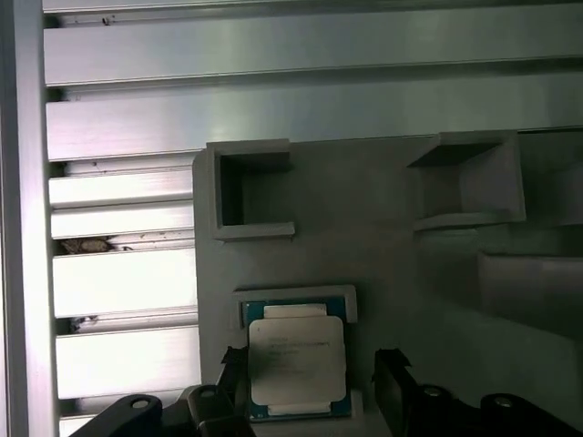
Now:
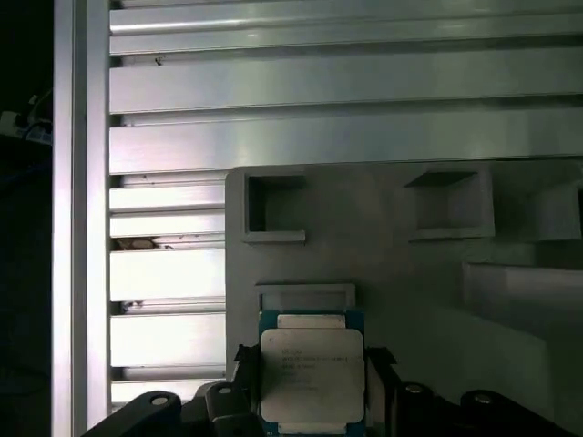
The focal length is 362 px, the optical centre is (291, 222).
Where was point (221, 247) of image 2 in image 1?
[192, 246]
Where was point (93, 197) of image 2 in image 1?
[28, 189]
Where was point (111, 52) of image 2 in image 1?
[45, 9]
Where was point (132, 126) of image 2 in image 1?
[76, 101]
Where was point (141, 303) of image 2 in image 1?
[95, 318]
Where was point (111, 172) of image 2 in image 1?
[51, 158]
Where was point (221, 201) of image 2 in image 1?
[191, 190]
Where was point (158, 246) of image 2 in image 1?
[115, 247]
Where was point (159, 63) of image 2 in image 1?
[108, 23]
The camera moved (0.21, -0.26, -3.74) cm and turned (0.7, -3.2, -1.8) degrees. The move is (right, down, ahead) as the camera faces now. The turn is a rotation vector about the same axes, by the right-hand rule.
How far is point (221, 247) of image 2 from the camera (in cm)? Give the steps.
Match in image 1: (192, 246)
Lens distortion: small
Without the rotation = (192, 246) rotated by (-0.7, 3.2, 1.8) degrees = (213, 247)
Disparity in x = 213 - 221 = -8 px, too small to triangulate
Estimated depth ≈ 22.3 cm
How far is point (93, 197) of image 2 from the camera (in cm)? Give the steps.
Match in image 1: (28, 189)
Lens distortion: small
Without the rotation = (28, 189) rotated by (-0.7, 3.2, 1.8) degrees = (59, 187)
Disparity in x = 59 - 93 = -34 px
Pixels from centre = 59 - 291 = -232 px
Depth = (focal length * move right - pixels from centre * move ahead) / disparity = (362 * 0.21 - (-232) * (-3.74)) / (-34) = (76.02 - 867.68) / (-34) = -791.66 / (-34) = 23.3 cm
